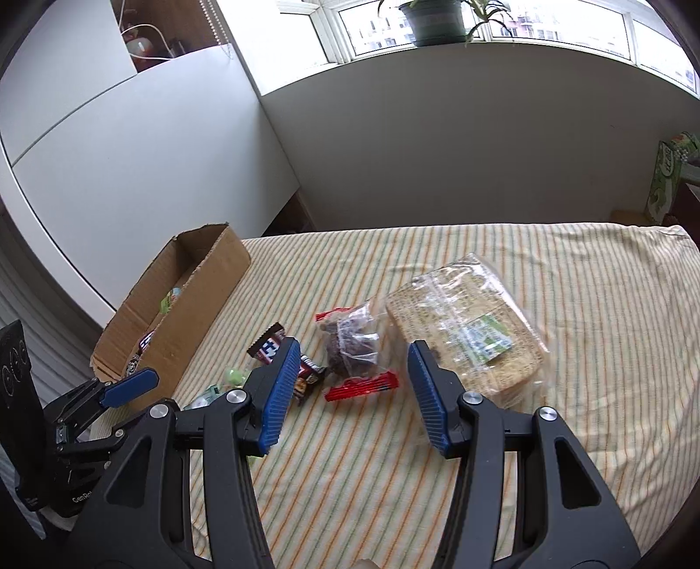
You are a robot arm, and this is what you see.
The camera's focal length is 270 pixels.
<question>Measured from the camera, is the point at column 244, row 398 farther than the point at column 297, row 55? Answer yes or no.</question>
<answer>no</answer>
<question>The point at column 136, row 217 — depth? Use a full sentence.</question>
<answer>The point at column 136, row 217 sits 364 millimetres from the camera.</answer>
<question>Now find how far the point at column 297, row 55 is from the point at column 205, row 319. Use a full sentence.</question>
<answer>In the real scene, the point at column 205, row 319 and the point at column 297, row 55 are separated by 923 millimetres, point to point.</answer>
<question>The point at column 177, row 240 closer than 900 millimetres to the lens? Answer yes or no.</question>
<answer>yes</answer>
<question>From the camera, how far is the point at column 205, row 319? Use a full sentence.</question>
<answer>The point at column 205, row 319 is at a depth of 277 millimetres.</answer>
<question>Tell me the distance between the camera and the point at column 386, row 275. Use a full sentence.</question>
<answer>The point at column 386, row 275 is at a depth of 255 millimetres.</answer>
<question>How far into the scene is the point at column 440, row 131, counting from the camera? Use a full sentence.</question>
<answer>The point at column 440, row 131 lies at roughly 545 millimetres from the camera.</answer>
